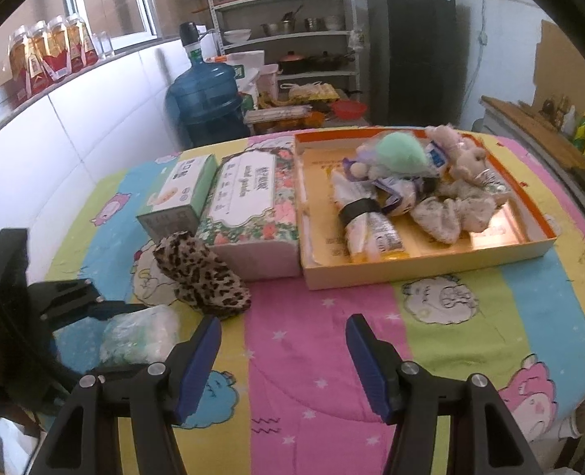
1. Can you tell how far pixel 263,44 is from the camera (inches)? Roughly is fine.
64 inches
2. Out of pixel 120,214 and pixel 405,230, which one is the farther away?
pixel 120,214
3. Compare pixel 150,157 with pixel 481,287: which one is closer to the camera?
pixel 481,287
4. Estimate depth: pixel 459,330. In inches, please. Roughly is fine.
7 inches
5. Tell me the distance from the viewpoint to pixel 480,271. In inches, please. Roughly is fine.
8 inches
